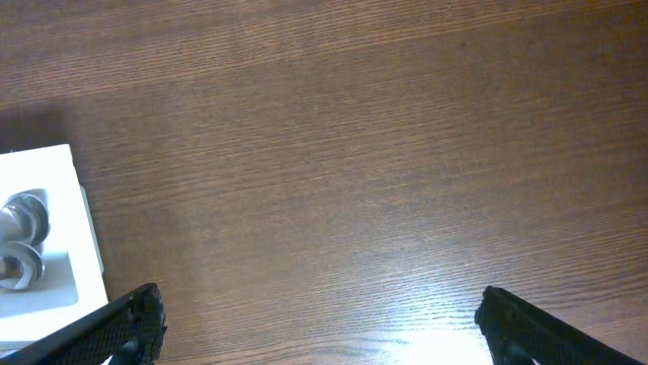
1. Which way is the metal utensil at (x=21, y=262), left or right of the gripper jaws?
Left
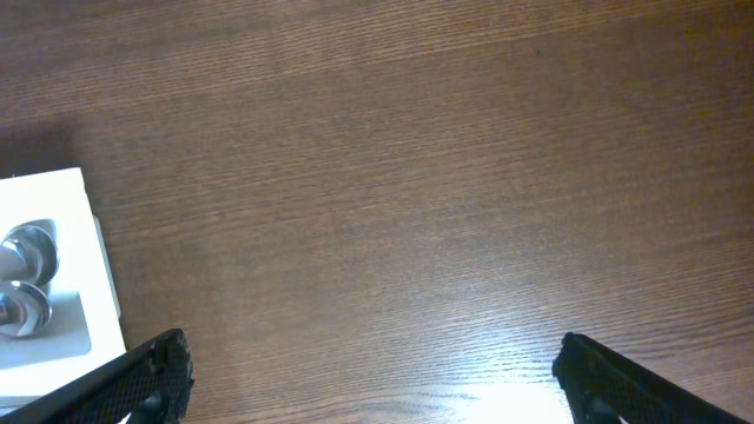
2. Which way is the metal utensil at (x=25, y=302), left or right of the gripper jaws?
Left
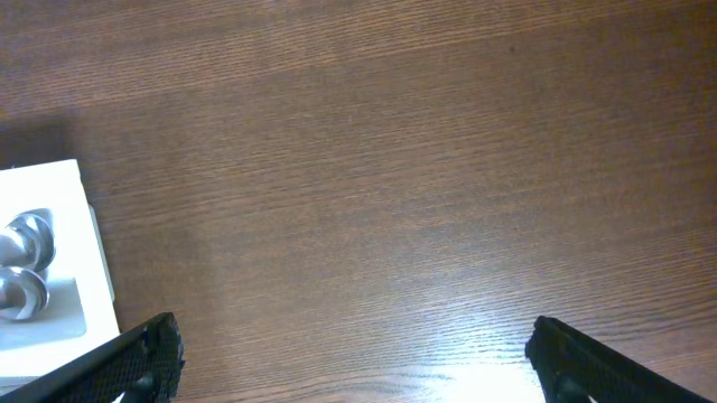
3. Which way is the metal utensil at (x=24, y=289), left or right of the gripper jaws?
Left
